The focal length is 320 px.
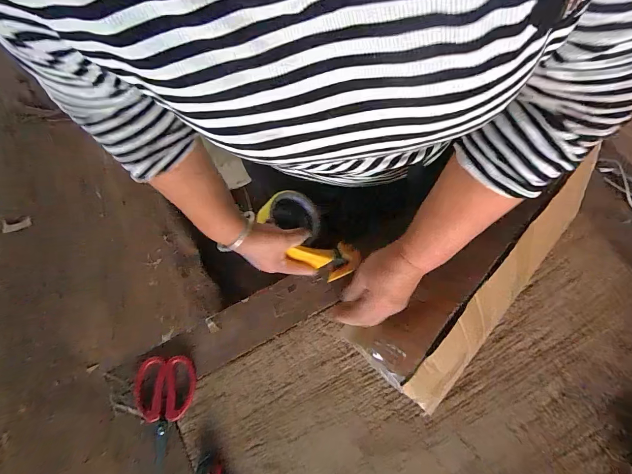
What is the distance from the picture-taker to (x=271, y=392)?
522mm

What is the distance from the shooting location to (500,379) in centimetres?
51.1

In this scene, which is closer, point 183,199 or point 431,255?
point 431,255

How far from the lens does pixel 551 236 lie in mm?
575

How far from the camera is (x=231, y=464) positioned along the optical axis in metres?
0.48

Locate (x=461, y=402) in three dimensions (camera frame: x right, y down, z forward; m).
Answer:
(0.238, 0.272, 0.505)

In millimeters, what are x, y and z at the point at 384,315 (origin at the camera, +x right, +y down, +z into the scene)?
(85, 97, 384)

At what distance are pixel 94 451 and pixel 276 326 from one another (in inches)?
40.31

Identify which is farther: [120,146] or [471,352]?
[471,352]

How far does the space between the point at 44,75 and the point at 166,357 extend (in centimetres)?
43.6

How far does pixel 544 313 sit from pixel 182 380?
24.85 inches

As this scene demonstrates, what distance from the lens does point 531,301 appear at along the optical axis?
546 mm

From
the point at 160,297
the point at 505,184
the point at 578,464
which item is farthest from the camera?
the point at 160,297

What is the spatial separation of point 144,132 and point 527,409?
66.8cm

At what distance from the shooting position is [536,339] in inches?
20.86

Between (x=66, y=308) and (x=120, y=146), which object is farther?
(x=66, y=308)

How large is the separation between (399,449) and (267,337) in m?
0.28

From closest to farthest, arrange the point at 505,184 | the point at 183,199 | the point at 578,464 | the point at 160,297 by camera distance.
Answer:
the point at 505,184, the point at 183,199, the point at 578,464, the point at 160,297

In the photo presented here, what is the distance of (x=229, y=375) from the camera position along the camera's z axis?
1.749ft

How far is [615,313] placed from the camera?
1.758 feet

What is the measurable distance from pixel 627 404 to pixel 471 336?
25.5 centimetres

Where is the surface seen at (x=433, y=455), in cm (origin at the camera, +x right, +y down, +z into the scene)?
(18.4, 34.3, 48.1)

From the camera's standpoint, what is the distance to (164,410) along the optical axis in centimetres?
51.1
